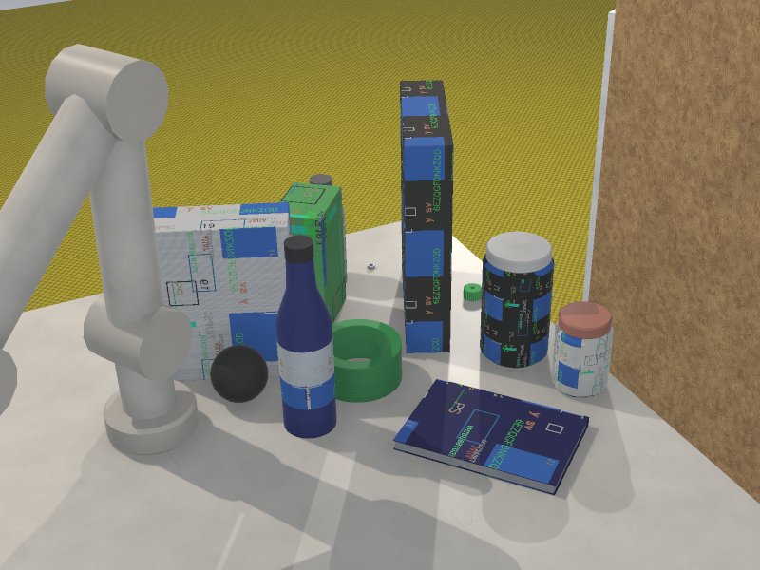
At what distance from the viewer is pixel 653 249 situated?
5.582ft

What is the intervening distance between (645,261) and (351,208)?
1.724 m

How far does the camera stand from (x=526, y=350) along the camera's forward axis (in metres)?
1.285

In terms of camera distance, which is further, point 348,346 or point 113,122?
point 348,346

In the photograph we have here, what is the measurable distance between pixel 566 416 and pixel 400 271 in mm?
392

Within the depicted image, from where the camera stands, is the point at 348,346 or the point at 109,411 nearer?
the point at 109,411

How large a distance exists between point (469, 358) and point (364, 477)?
24.9 centimetres

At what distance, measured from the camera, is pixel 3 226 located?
37.20 inches

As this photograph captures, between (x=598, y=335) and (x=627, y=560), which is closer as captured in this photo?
(x=627, y=560)

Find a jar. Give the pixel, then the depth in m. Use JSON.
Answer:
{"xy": [516, 299], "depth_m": 1.248}

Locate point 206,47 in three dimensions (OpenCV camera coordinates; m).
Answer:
(-0.756, -1.037, 4.719)

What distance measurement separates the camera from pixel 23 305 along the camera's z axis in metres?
0.950

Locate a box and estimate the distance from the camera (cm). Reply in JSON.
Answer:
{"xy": [224, 277], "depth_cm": 122.4}

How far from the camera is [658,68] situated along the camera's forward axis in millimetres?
1584

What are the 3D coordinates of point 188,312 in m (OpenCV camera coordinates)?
(-0.220, 0.031, 1.245)

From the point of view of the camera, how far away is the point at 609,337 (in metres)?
1.216

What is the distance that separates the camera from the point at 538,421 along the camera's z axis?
3.919ft

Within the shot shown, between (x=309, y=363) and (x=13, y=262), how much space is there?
336mm

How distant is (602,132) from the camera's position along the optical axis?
94.55 inches
